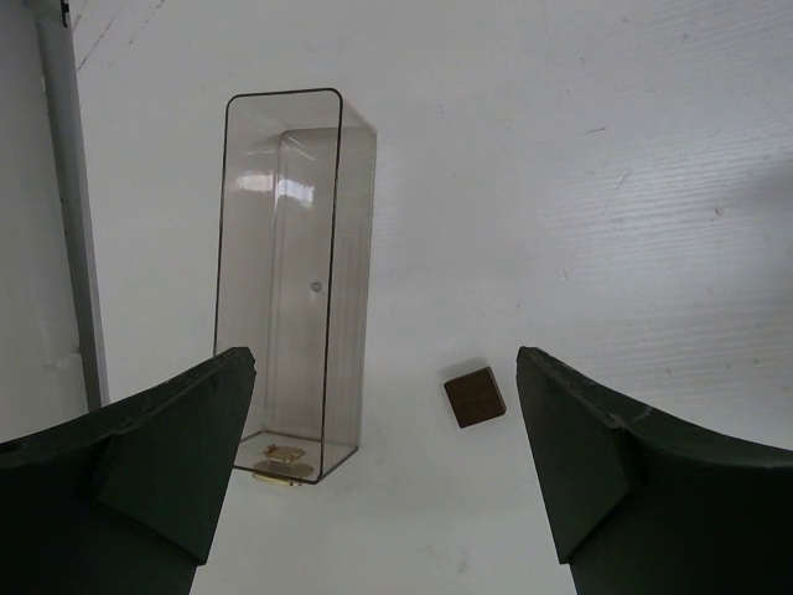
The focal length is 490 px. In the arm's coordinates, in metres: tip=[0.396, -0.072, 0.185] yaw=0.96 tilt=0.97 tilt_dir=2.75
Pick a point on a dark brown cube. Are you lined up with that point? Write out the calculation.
Dark brown cube: at (475, 397)
Spot straight below the gripper: (469, 342)
Gap right in the image ≈ 0.005 m
Gap up in the image ≈ -0.033 m
Image right, in the arm's axes = (cos(yaw), sin(yaw)) = (cos(0.96), sin(0.96)) = (0.574, 0.819)
Image up, in the arm's axes = (-sin(yaw), cos(yaw)) = (-0.819, 0.574)
Move = gap right · image right + gap up · image up = 0.005 · (0.574, 0.819) + (-0.033) · (-0.819, 0.574) = (0.030, -0.015) m
New position = tip + move = (0.396, -0.072) + (0.030, -0.015) = (0.426, -0.087) m
Distance to move = √(0.030² + (-0.015)²) = 0.034 m
Lined up (within 0.02 m)? 0.034 ≥ 0.02, so no
